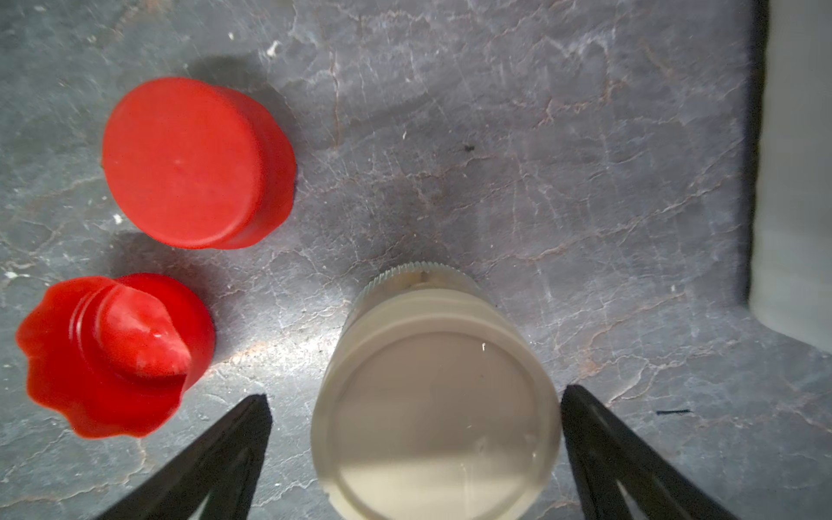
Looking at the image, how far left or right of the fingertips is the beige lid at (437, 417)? Right by 8 mm.
